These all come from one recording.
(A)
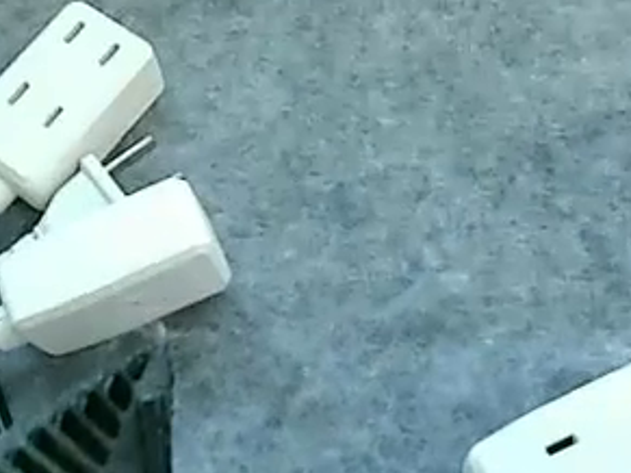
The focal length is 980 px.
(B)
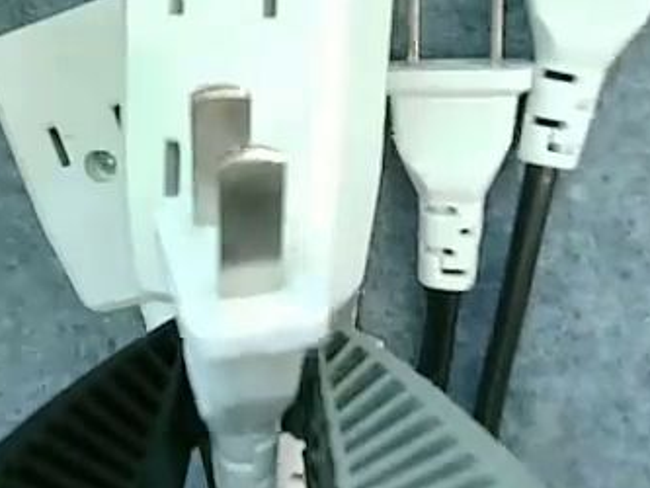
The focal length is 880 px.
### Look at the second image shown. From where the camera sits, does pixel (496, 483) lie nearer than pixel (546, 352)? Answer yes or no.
yes

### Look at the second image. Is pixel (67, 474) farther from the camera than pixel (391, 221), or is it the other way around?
pixel (391, 221)

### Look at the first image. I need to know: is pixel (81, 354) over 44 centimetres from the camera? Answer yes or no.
no

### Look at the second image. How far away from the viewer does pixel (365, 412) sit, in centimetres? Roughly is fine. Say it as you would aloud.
eleven centimetres

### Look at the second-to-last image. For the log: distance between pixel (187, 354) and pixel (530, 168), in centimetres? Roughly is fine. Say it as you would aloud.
eleven centimetres

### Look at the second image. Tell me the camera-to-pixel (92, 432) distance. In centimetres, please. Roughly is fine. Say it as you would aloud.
ten centimetres

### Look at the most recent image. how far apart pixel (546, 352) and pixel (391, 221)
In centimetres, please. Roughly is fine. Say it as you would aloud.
four centimetres

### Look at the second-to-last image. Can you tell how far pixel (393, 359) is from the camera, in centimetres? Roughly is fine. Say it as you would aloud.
twenty-five centimetres

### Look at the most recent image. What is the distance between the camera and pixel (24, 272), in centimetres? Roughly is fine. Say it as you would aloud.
seventeen centimetres

